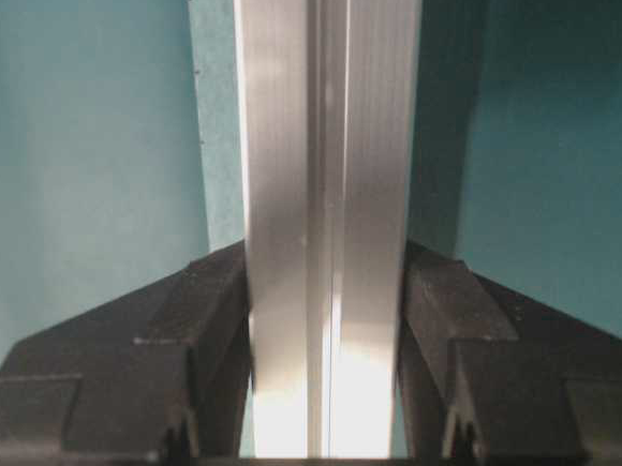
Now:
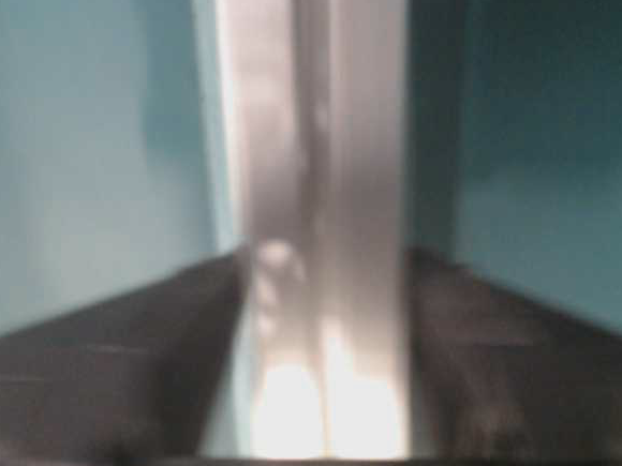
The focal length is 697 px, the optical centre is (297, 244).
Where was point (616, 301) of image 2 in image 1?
[555, 242]
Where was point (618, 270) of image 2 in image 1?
[557, 213]
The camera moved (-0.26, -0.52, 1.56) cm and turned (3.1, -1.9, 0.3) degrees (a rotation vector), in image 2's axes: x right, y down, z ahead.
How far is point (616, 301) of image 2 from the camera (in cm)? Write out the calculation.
Match in image 1: (555, 242)
Lens distortion: small
With the camera's turn undone = (555, 242) rotated by (-3.1, 1.9, -0.3) degrees = (582, 279)
Shift in x = 582 - 616 = -34 px
Pixels from centre = 582 - 297 = 285 px
Depth = (focal length * move right - pixels from centre * move ahead) / shift = (697 * (-0.26) - 285 * 1.56) / (-34) = (-181.22 - 444.6) / (-34) = -625.82 / (-34) = 18.4 cm
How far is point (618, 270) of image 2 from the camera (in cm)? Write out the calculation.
Match in image 1: (557, 213)
Lens distortion: small
With the camera's turn undone = (557, 213) rotated by (-3.1, 1.9, -0.3) degrees = (583, 249)
Shift in x = 583 - 618 = -35 px
Pixels from centre = 583 - 297 = 286 px
Depth = (focal length * move right - pixels from centre * move ahead) / shift = (697 * (-0.26) - 286 * 1.56) / (-35) = (-181.22 - 446.16) / (-35) = -627.38 / (-35) = 17.9 cm
